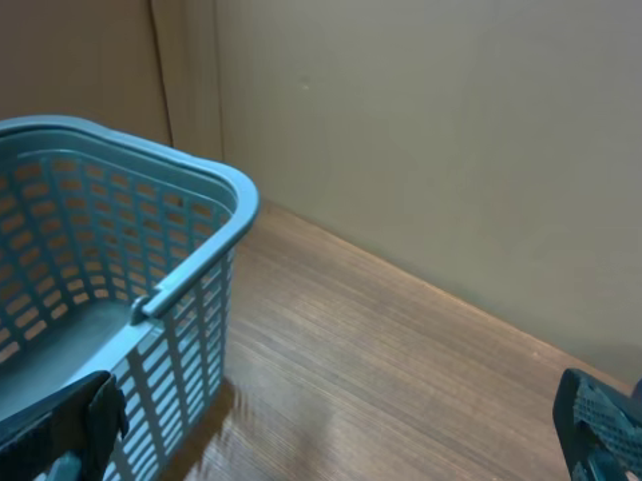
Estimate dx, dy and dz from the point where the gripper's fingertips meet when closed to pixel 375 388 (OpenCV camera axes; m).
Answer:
(0.068, 0.158, 0.463)

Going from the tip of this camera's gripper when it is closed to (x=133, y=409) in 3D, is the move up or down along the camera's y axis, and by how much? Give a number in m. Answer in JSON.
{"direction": "down", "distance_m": 0.092}

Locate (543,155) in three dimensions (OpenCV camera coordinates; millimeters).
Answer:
(277, -106, 525)

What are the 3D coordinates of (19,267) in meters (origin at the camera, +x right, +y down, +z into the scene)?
(-0.334, 0.031, 0.491)

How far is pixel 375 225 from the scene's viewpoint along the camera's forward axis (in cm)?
73.7

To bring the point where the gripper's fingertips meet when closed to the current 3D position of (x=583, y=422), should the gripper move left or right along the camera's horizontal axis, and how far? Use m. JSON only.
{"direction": "right", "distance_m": 0.048}

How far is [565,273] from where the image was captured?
58.3cm

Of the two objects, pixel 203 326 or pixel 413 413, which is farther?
pixel 413 413

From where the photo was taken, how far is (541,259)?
1.948 ft

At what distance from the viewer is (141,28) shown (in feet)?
2.083

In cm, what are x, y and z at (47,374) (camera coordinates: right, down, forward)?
(-31.6, 15.6, 51.0)

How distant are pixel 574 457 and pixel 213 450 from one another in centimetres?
47.4

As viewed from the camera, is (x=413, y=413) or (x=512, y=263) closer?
(x=413, y=413)

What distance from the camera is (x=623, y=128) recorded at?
0.463m

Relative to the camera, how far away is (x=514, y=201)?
57.5 centimetres

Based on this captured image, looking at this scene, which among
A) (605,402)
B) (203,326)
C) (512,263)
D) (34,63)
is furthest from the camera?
(512,263)

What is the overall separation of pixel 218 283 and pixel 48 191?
0.250 m

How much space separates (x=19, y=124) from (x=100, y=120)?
198 millimetres

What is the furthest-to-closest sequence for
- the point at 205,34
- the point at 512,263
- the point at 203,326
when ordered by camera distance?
the point at 205,34 → the point at 512,263 → the point at 203,326

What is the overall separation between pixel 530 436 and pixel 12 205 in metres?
0.647

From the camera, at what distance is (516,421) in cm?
53.1

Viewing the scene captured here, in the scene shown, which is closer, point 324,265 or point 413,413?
point 413,413

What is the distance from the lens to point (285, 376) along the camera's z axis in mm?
563

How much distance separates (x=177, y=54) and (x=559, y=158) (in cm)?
58.5

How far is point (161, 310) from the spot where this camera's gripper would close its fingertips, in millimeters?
212

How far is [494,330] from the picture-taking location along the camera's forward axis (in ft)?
2.112

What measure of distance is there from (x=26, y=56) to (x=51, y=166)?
0.532ft
